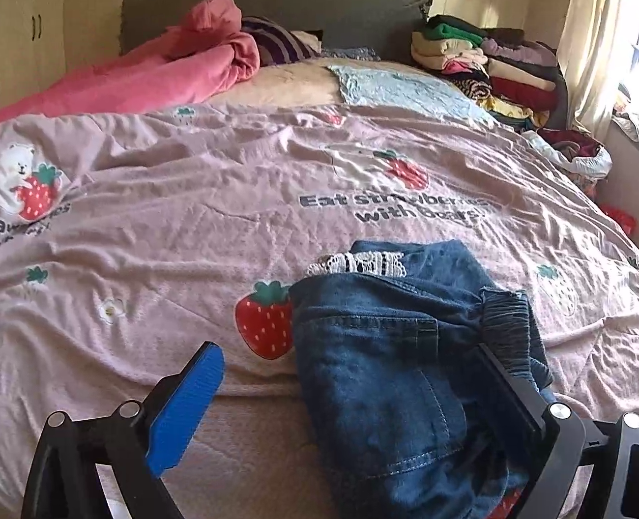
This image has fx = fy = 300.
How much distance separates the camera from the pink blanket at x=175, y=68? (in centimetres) Around 64.5 cm
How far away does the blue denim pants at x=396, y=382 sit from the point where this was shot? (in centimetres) Around 16.0 cm
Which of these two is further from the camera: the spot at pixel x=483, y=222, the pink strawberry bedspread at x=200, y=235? The spot at pixel x=483, y=222
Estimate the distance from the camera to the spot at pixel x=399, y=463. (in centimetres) Around 12.5 cm
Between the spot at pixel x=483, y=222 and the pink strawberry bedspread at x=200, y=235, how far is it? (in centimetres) Around 34.6 cm
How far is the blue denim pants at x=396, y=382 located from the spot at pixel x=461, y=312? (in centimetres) Around 6.9 cm
